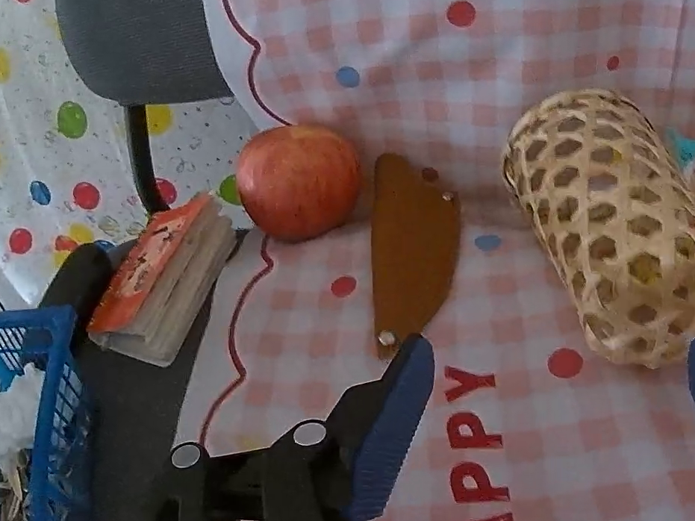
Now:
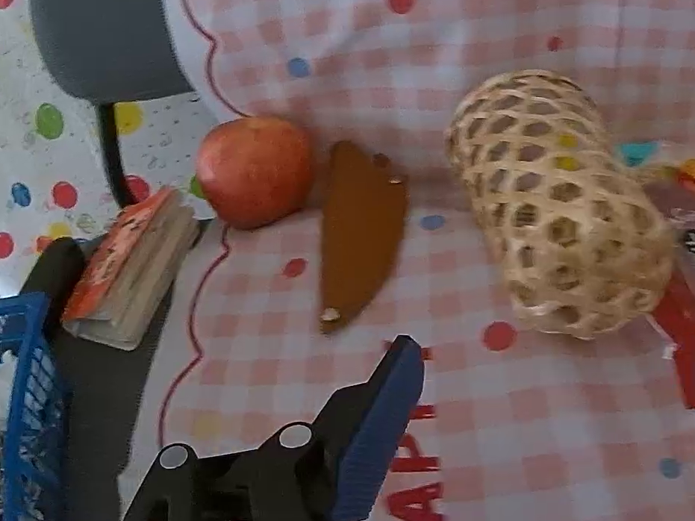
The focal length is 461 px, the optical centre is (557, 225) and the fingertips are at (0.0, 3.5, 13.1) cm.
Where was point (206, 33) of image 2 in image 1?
[248, 37]
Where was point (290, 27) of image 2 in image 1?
[340, 34]
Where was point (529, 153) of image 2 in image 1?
[599, 181]
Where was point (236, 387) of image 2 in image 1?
[283, 410]
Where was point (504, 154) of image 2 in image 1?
[571, 181]
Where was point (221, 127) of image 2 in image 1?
[262, 135]
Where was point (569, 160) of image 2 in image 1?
[641, 189]
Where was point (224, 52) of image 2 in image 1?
[267, 57]
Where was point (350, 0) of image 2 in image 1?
[406, 9]
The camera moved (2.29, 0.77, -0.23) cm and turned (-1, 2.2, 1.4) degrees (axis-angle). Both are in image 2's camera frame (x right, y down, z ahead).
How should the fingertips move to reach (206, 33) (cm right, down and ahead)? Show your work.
Same point in image 1: (248, 37)
Lens distortion: too large to triangulate
Depth by eye ≈ 19.8 cm
Right of the camera ≈ -21.0 cm
Down from the camera ≈ -11.5 cm
Offset = (right, down, depth) − fingertips = (-21.0, -11.5, 19.8) − (0.0, 3.5, 13.1) = (-21.0, -15.0, 6.7) cm
Between the fingers? no
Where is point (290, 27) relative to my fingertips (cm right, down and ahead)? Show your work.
Same point in image 1: (340, 34)
Lens distortion: too large to triangulate
Depth by eye ≈ 21.4 cm
Right of the camera ≈ -15.3 cm
Down from the camera ≈ -11.4 cm
Offset = (right, down, depth) − fingertips = (-15.3, -11.4, 21.4) − (0.0, 3.5, 13.1) = (-15.3, -14.9, 8.3) cm
Between the fingers? no
